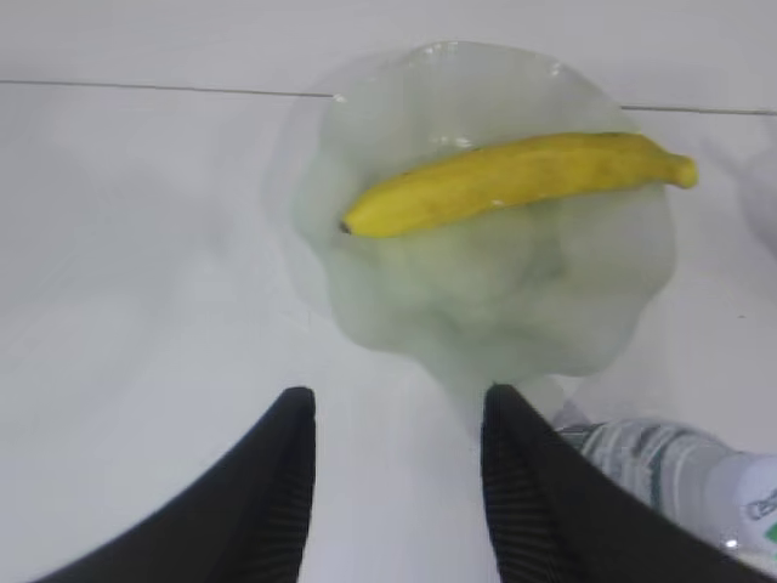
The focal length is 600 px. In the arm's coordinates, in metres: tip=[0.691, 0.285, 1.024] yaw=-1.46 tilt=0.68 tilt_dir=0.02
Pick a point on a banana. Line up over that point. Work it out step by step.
Banana: pixel (510, 182)
Where the gripper would land: (363, 452)
Offset right in the picture ≈ 0.086 m
Offset up in the picture ≈ 0.157 m
Picture right, in the arm's axes = (cos(yaw), sin(yaw)) = (cos(-1.46), sin(-1.46)) = (0.111, -0.994)
Picture up, in the arm's axes = (-sin(yaw), cos(yaw)) = (0.994, 0.111)
Move = offset right × picture right + offset up × picture up = 0.086 × (0.111, -0.994) + 0.157 × (0.994, 0.111) = (0.166, -0.068) m
New position = tip + move = (0.691, 0.285) + (0.166, -0.068) = (0.857, 0.217) m
Length of the move = √(0.166² + (-0.068)²) = 0.179 m
Lined up before the move (within 0.02 m)? 0.179 ≥ 0.02, so no
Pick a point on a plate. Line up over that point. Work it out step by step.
Plate: pixel (486, 305)
Where the gripper would land: (363, 452)
Offset right in the picture ≈ 0.076 m
Offset up in the picture ≈ 0.089 m
Picture right, in the arm's axes = (cos(yaw), sin(yaw)) = (cos(-1.46), sin(-1.46)) = (0.111, -0.994)
Picture up, in the arm's axes = (-sin(yaw), cos(yaw)) = (0.994, 0.111)
Move = offset right × picture right + offset up × picture up = 0.076 × (0.111, -0.994) + 0.089 × (0.994, 0.111) = (0.097, -0.066) m
New position = tip + move = (0.691, 0.285) + (0.097, -0.066) = (0.788, 0.219) m
Length of the move = √(0.097² + (-0.066)²) = 0.117 m
Lined up before the move (within 0.02 m)? 0.117 ≥ 0.02, so no
